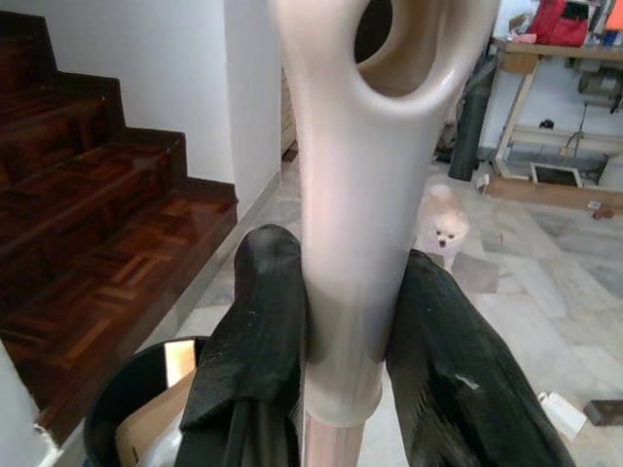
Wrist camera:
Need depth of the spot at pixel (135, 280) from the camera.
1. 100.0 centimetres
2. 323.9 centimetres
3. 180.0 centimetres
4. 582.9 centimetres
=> 1. 100.0 centimetres
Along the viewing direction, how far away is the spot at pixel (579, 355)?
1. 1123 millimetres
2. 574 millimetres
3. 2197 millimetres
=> 1. 1123 millimetres
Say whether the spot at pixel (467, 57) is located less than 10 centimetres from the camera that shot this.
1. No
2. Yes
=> 2. Yes
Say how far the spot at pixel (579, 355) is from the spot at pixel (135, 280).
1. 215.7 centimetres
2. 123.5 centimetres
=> 2. 123.5 centimetres
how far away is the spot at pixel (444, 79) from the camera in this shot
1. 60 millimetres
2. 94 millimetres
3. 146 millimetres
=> 1. 60 millimetres
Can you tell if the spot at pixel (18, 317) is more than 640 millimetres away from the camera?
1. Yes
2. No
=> 1. Yes
